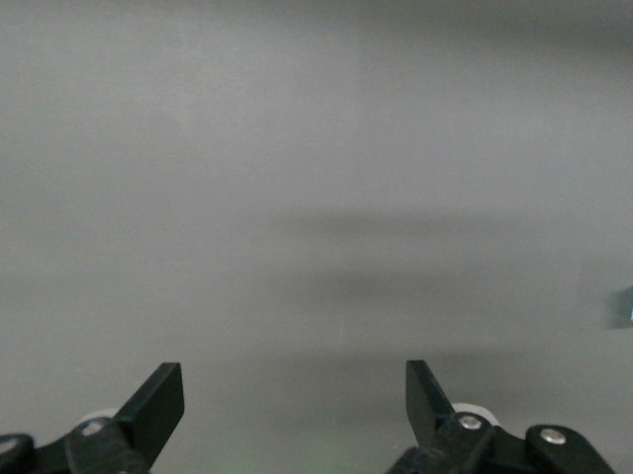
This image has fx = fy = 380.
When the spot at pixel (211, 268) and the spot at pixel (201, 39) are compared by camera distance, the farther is the spot at pixel (211, 268).
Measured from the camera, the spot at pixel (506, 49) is 47.6 cm away.
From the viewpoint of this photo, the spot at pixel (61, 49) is 43.8 cm away.
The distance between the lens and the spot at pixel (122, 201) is 48.9 cm.
